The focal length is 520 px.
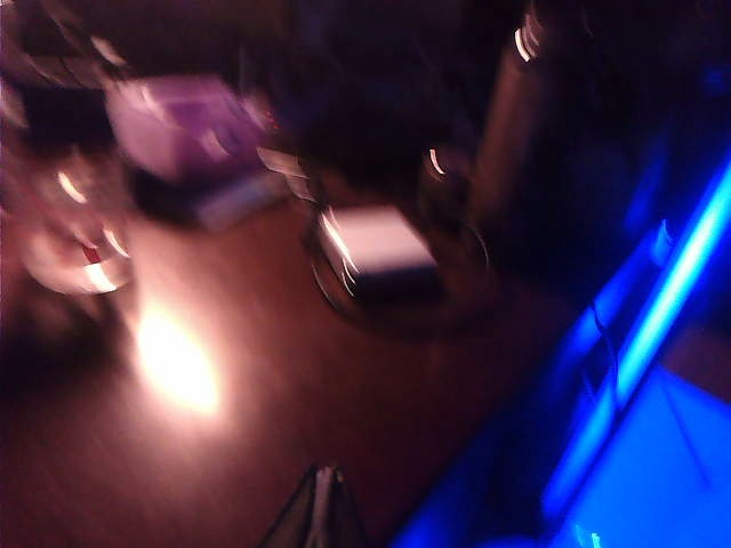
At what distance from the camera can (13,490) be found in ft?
0.799

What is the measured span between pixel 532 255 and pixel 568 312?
0.084 meters

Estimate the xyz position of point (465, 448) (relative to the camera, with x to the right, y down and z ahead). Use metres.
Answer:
(0.055, 0.103, 0.305)

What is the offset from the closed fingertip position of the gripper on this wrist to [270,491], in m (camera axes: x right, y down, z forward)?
(-0.042, 0.073, 0.166)

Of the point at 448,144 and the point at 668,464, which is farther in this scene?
the point at 448,144

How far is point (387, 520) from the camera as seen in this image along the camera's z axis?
258mm

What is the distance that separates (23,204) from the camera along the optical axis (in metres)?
0.355

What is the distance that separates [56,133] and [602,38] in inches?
16.22

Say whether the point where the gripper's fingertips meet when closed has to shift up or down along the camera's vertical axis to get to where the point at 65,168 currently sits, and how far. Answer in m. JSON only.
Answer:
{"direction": "up", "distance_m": 0.108}

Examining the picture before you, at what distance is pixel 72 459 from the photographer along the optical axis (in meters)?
0.262

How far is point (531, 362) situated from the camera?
37.8cm

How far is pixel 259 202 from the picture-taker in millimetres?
547

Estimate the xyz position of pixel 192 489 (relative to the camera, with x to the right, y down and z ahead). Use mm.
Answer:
(-88, 107, 257)

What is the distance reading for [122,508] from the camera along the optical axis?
244 mm

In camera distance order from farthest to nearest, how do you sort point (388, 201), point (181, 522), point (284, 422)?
point (388, 201), point (284, 422), point (181, 522)

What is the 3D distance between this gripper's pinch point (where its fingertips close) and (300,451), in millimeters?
201

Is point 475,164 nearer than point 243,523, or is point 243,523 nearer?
point 243,523

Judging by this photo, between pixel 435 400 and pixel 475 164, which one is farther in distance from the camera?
pixel 475 164

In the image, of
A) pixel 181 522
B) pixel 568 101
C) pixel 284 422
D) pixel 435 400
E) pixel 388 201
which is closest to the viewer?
pixel 181 522

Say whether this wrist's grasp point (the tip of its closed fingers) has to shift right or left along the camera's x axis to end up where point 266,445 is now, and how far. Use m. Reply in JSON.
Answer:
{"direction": "left", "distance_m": 0.049}

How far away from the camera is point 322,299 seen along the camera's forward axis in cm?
41.3

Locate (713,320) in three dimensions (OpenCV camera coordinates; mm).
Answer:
(270, 38, 413)

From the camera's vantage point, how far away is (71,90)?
1.125 ft

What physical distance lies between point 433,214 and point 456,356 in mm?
218

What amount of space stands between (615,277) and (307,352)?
321 millimetres

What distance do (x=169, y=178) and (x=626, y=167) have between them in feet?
1.540

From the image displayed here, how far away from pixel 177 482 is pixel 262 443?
46 millimetres
